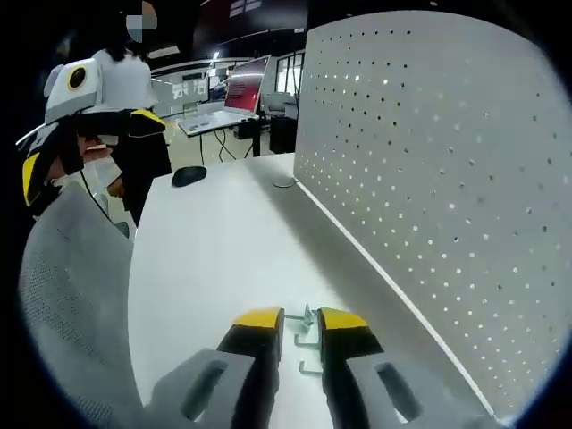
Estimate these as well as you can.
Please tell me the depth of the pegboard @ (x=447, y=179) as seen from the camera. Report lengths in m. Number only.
0.143
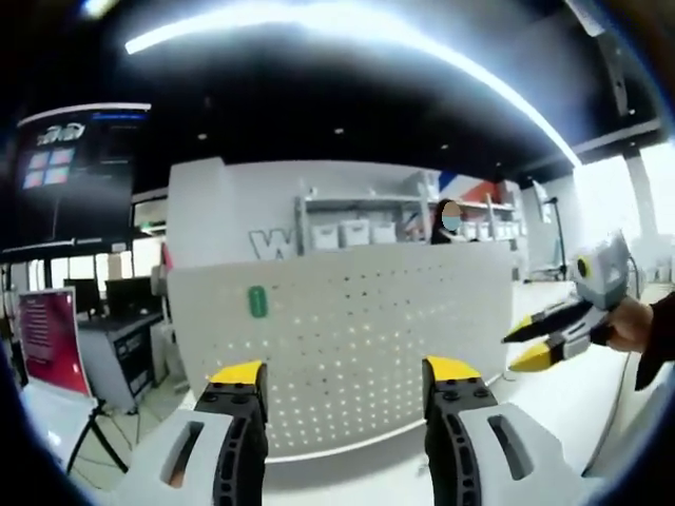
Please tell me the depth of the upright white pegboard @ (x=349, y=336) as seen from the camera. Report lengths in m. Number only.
0.322
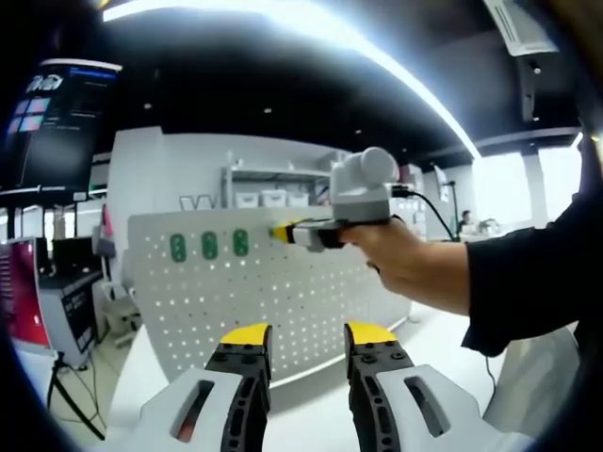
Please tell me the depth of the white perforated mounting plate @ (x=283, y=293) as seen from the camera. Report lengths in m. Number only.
0.349
